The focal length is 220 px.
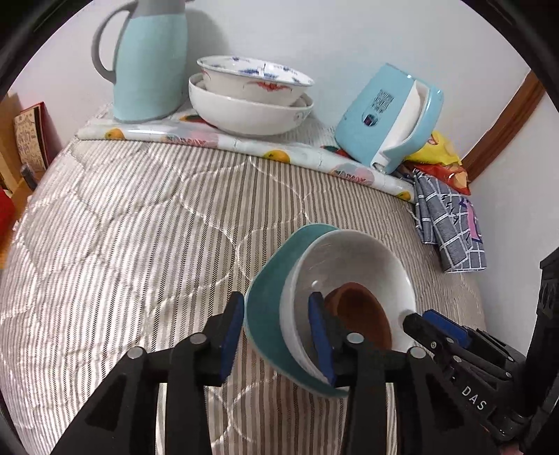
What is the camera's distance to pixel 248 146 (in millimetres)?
265

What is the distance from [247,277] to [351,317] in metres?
0.102

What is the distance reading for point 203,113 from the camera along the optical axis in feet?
0.763

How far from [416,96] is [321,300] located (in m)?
0.328

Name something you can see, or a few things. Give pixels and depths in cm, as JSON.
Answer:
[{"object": "blue kettle", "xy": [388, 118], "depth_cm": 27.0}, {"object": "small brown bowl", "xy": [367, 315], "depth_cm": 15.6}, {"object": "fruit-print cloth", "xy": [223, 141], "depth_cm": 25.4}, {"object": "checked cloth", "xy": [450, 224], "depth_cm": 27.8}, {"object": "plain white bowl", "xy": [250, 112], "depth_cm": 22.0}, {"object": "teal plate", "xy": [265, 308], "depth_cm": 14.2}]

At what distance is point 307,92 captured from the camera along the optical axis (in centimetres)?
36.2

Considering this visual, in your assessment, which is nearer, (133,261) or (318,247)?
(318,247)

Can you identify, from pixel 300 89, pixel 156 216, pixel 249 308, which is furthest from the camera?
pixel 300 89

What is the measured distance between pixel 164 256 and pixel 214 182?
4.24 inches

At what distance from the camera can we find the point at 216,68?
7.32 inches

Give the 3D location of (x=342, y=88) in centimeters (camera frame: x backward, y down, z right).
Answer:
(-34.6, -32.3, 13.8)

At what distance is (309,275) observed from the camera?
0.160m

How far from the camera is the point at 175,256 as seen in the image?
188mm

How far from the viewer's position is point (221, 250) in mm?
206

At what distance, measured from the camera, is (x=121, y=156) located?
0.719 ft

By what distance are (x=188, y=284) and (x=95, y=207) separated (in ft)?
0.493

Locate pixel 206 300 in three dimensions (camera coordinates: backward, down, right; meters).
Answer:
(-0.179, 0.050, -0.062)

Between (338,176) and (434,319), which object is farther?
(338,176)
